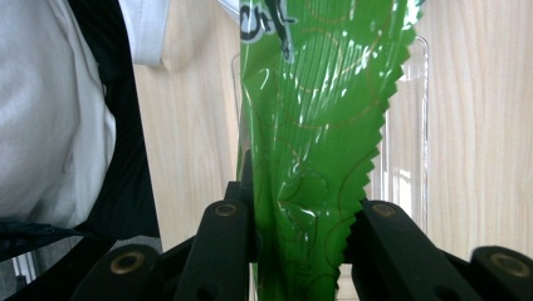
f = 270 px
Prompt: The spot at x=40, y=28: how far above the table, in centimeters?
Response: 2.4 cm

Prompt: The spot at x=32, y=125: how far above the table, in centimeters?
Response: 5.0 cm

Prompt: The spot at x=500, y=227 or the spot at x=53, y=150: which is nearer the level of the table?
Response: the spot at x=500, y=227

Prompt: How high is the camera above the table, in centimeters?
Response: 30.4 cm

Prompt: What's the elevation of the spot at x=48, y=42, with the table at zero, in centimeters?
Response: 2.1 cm

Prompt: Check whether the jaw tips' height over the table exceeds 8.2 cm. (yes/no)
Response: yes

